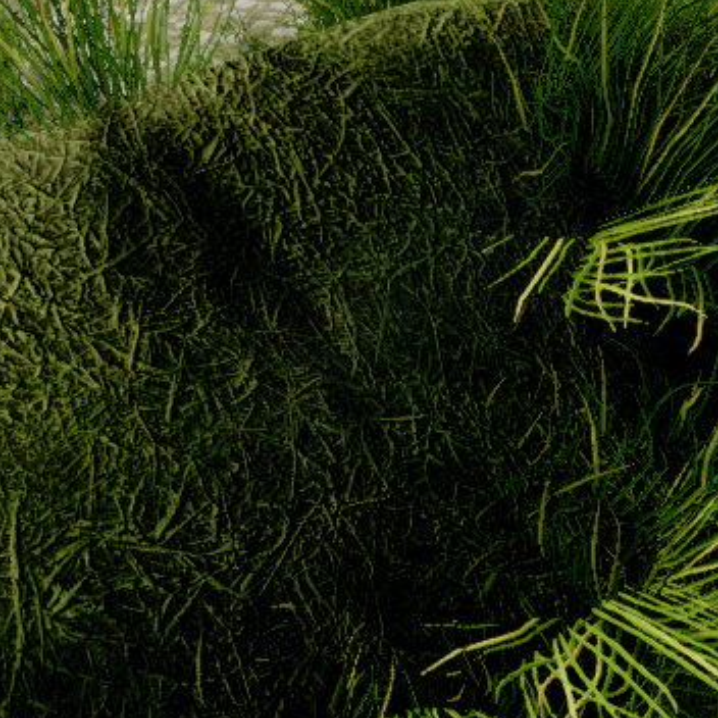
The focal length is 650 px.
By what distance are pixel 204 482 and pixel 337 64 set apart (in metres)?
1.51

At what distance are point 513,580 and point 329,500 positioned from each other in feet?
1.99

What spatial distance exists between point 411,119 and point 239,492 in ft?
4.67

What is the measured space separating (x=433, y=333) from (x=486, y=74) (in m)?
1.03

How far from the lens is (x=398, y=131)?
7.56ft

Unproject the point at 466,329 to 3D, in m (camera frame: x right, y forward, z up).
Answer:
(0.33, 2.12, 0.08)

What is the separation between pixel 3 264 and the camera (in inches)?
72.6

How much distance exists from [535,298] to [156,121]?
1349mm

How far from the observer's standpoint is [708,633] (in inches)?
70.5

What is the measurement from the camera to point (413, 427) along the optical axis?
190 centimetres

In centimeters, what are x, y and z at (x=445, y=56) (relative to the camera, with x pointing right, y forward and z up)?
(29, 245, 104)

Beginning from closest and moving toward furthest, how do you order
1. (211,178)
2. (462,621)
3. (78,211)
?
(462,621), (78,211), (211,178)

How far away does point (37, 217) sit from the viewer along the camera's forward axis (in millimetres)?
1920

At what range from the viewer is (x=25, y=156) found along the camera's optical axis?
2.06m

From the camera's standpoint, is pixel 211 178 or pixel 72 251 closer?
pixel 72 251

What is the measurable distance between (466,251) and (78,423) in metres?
1.32

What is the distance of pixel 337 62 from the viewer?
91.8 inches

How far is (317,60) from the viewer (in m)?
2.32

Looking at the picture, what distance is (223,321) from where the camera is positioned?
184cm

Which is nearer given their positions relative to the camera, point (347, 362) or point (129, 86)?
point (347, 362)

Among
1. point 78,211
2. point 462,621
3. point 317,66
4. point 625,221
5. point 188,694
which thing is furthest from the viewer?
point 625,221

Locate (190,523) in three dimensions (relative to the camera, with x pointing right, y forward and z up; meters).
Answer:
(-0.43, 1.59, -0.42)

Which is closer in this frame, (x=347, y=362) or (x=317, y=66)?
(x=347, y=362)
